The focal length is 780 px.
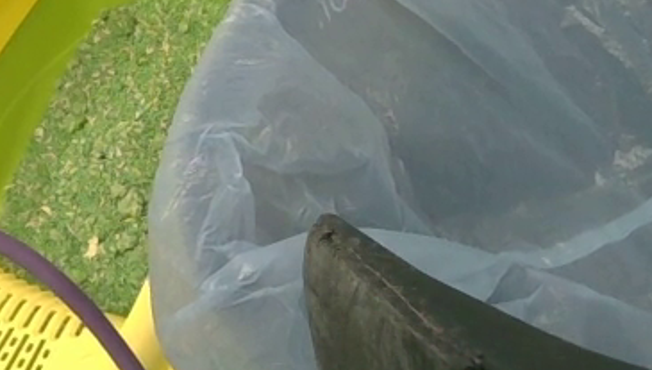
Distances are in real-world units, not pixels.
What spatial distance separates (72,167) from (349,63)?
38.7 centimetres

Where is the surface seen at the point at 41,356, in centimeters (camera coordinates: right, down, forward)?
(-16.0, 9.8, 42.1)

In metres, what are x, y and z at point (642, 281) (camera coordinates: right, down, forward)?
(0.096, 0.030, 0.273)

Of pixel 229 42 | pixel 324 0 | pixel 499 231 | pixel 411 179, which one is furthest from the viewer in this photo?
pixel 499 231

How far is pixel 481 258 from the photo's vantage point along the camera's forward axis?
0.250m

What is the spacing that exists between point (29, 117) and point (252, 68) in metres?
0.442

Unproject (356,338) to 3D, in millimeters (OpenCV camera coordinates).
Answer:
(4, 22, 119)

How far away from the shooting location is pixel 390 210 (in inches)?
9.52

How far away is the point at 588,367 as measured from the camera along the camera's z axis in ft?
0.280

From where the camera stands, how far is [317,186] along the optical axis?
219 mm

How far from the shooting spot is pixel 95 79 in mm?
604

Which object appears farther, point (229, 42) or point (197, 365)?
point (229, 42)

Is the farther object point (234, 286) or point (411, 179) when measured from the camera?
point (411, 179)

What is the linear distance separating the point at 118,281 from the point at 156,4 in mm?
240

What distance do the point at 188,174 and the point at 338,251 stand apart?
0.082 meters

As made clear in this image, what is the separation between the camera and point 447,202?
0.925 ft

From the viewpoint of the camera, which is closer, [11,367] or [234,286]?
[234,286]

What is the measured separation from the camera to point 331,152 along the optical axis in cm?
22.2

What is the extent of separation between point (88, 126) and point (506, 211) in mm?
385

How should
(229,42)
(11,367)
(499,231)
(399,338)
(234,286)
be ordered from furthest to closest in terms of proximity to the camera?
(11,367) → (499,231) → (229,42) → (234,286) → (399,338)

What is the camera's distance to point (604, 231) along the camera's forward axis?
0.960 ft

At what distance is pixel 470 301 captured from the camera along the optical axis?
108 mm

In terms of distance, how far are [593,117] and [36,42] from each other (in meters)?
0.442
